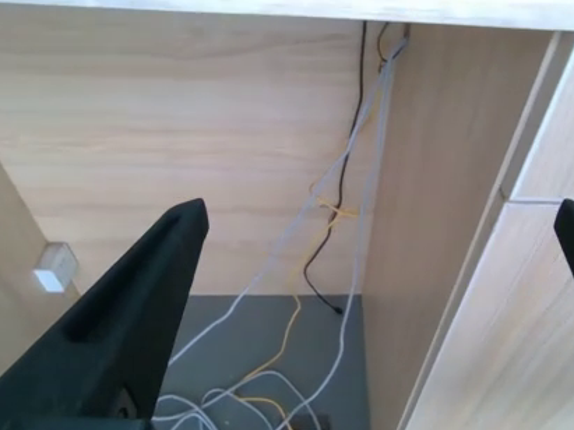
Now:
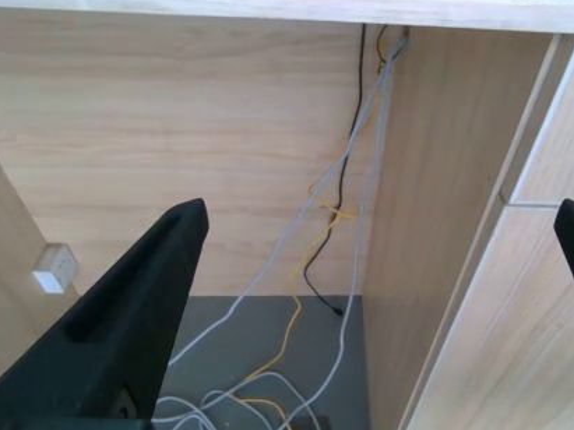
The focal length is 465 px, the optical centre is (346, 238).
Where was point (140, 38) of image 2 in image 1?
[141, 37]
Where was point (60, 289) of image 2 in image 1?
[61, 288]
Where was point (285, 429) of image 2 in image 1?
[285, 427]
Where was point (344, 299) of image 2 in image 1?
[344, 298]
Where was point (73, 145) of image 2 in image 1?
[74, 144]
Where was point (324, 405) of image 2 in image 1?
[324, 404]
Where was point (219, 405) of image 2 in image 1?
[219, 404]
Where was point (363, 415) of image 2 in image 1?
[363, 413]
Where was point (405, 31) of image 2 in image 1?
[406, 31]
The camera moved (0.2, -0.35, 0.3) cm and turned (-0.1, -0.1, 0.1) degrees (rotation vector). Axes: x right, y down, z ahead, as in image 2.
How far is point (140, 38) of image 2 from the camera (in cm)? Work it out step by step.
Same point in image 1: (141, 37)
Lens distortion: small
With the camera's turn undone = (141, 37) rotated by (0.1, 0.1, -0.1) degrees = (141, 37)
Disparity in x = 141 − 140 = 1 px, too small to triangulate
Depth ≈ 69.8 cm
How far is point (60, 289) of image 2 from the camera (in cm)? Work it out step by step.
Same point in image 1: (61, 288)
Lens distortion: small
With the camera's turn undone = (61, 288) rotated by (0.1, 0.1, -0.1) degrees = (62, 288)
Disparity in x = 62 − 60 = 2 px, too small to triangulate
Depth ≈ 101.4 cm
